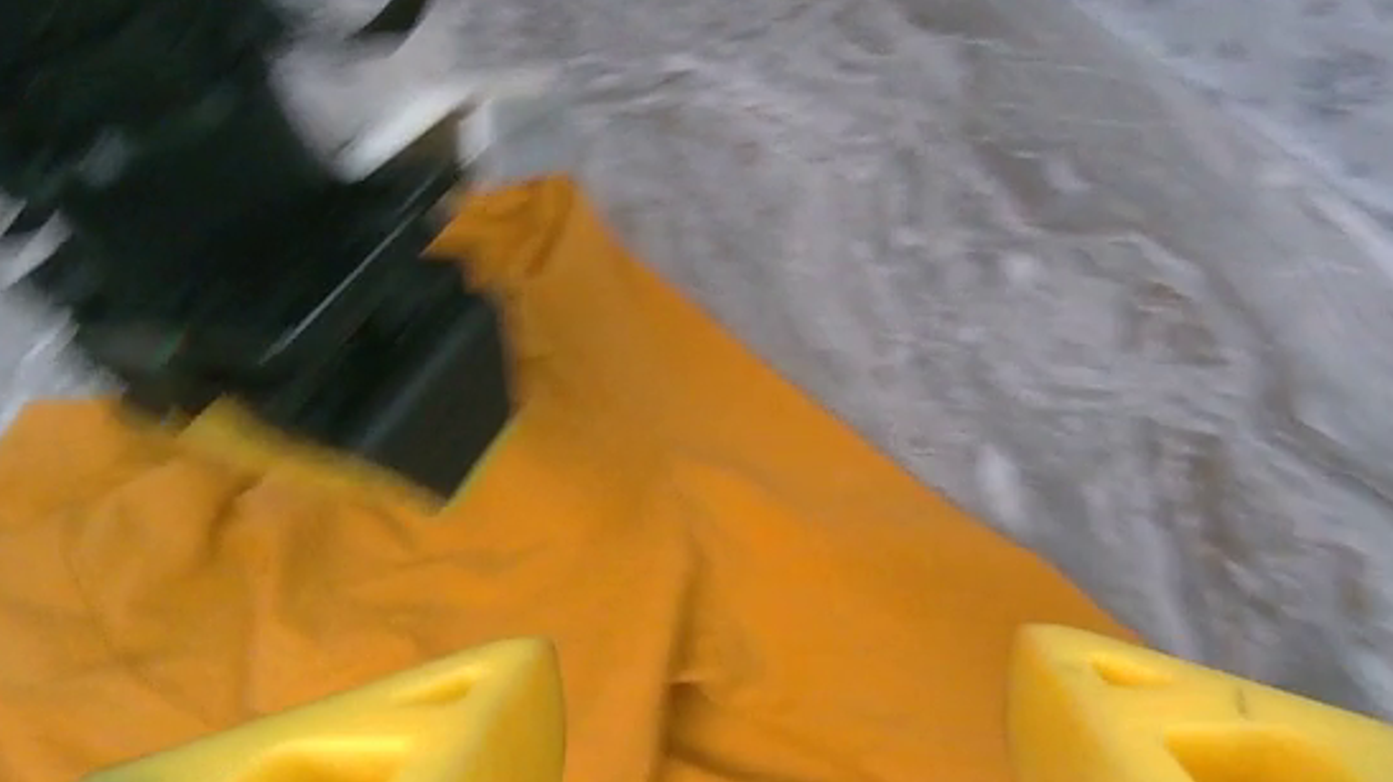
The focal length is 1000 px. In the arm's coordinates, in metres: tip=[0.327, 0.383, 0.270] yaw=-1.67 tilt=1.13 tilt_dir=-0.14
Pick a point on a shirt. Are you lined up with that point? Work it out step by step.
Shirt: at (721, 635)
Going straight down, the gripper lands: below the image
Gap right in the image ≈ -0.001 m
Gap up in the image ≈ 0.092 m
Image right, in the arm's axes = (cos(yaw), sin(yaw)) = (cos(-1.67), sin(-1.67)) = (-0.099, -0.995)
Image up, in the arm's axes = (-sin(yaw), cos(yaw)) = (0.995, -0.099)
Move = gap right × image right + gap up × image up = -0.001 × (-0.099, -0.995) + 0.092 × (0.995, -0.099) = (0.092, -0.008) m
New position = tip + move = (0.327, 0.383) + (0.092, -0.008) = (0.419, 0.375) m
Length of the move = √(0.092² + (-0.008)²) = 0.092 m
Lined up (within 0.02 m)? 0.092 ≥ 0.02, so no
